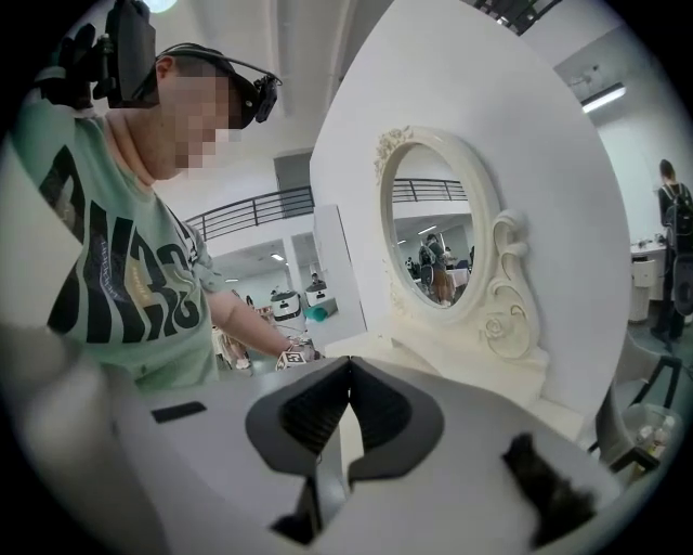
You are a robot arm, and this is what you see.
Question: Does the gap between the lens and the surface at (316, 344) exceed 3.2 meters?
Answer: no

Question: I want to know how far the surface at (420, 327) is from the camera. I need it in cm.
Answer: 64.4 centimeters

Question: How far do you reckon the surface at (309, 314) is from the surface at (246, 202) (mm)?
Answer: 3958 millimeters

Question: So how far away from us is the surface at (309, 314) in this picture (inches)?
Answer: 67.8 inches

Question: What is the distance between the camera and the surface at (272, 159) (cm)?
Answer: 384.4 centimeters

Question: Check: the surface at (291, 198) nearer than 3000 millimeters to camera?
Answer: no

